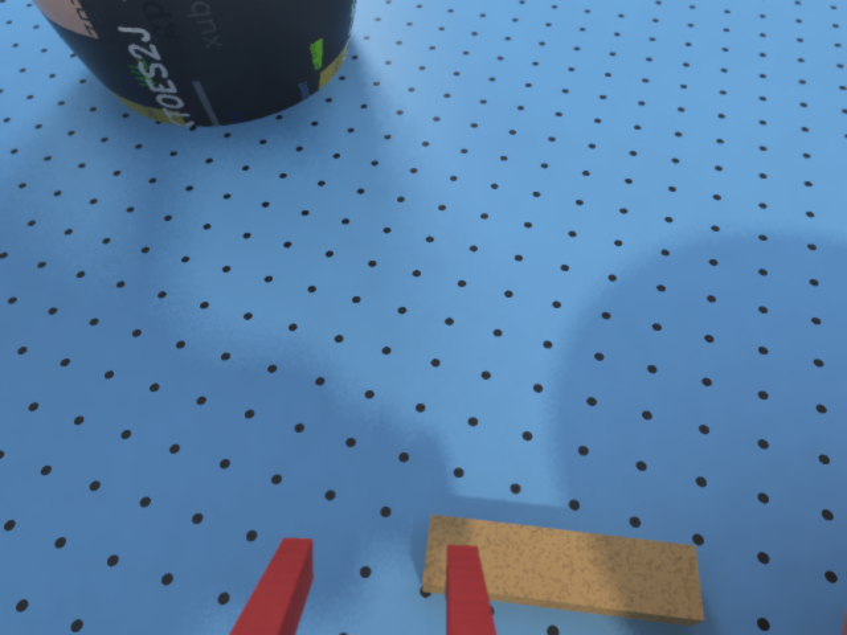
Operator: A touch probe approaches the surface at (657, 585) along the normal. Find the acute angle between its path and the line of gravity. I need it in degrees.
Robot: 0
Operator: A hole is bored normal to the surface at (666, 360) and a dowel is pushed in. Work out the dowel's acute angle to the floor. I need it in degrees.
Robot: 90
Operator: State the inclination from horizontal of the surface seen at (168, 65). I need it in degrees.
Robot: 80
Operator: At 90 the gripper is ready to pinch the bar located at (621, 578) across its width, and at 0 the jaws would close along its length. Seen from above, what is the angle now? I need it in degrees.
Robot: 5
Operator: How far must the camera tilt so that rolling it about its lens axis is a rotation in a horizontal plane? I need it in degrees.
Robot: 34
